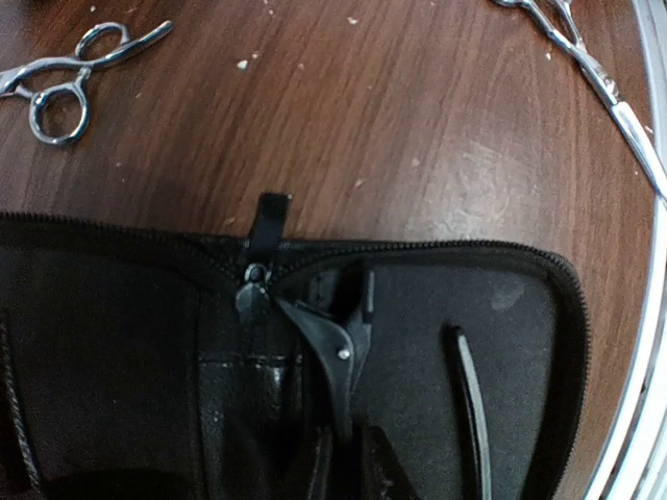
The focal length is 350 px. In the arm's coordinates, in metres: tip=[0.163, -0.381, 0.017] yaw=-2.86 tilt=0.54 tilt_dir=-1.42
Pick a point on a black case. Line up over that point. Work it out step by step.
Black case: at (158, 382)
Spot straight below the gripper: (346, 442)
Offset right in the image ≈ -0.053 m
Offset up in the image ≈ 0.017 m
Image right, in the arm's axes = (cos(yaw), sin(yaw)) = (cos(-2.86), sin(-2.86)) = (-0.961, -0.278)
Image up, in the arm's axes = (-sin(yaw), cos(yaw)) = (0.278, -0.961)
Move = offset right × image right + offset up × image up = -0.053 × (-0.961, -0.278) + 0.017 × (0.278, -0.961) = (0.056, -0.002) m
Target = tip + move = (0.163, -0.381) + (0.056, -0.002) = (0.219, -0.383) m
Length of the move = √(0.056² + (-0.002)²) = 0.056 m
Lined up before the move (within 0.02 m)? 0.056 ≥ 0.02, so no
